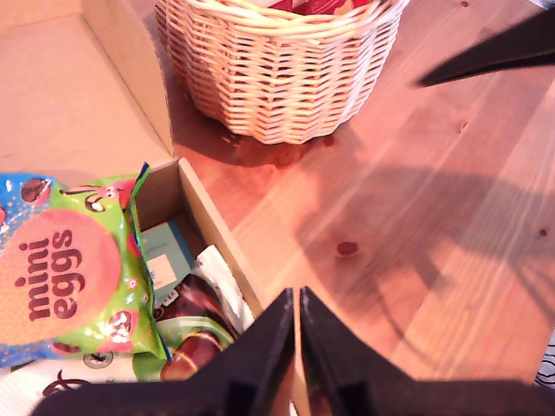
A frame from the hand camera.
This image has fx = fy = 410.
i need the depth for the box wall at (202,224)
(Unit: centimetres)
26.6 centimeters
i need the depth for point (506,126)
(Unit: centimetres)
39.0 centimeters
i need the depth for point (283,14)
(Unit: centimetres)
24.2 centimeters
i need the depth for point (436,216)
(Unit: centimetres)
33.2 centimeters
